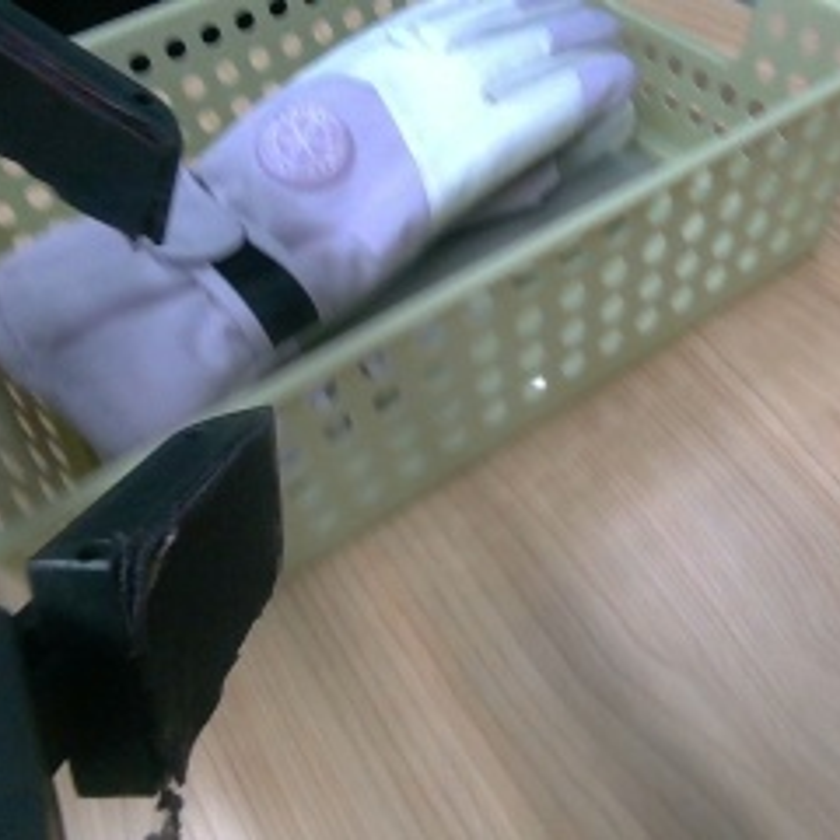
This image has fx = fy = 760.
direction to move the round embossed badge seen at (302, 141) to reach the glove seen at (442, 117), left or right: right
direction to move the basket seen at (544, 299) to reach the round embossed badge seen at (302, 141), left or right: left
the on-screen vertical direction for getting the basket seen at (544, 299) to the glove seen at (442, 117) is up
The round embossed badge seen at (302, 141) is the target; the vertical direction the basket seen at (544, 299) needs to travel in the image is up.
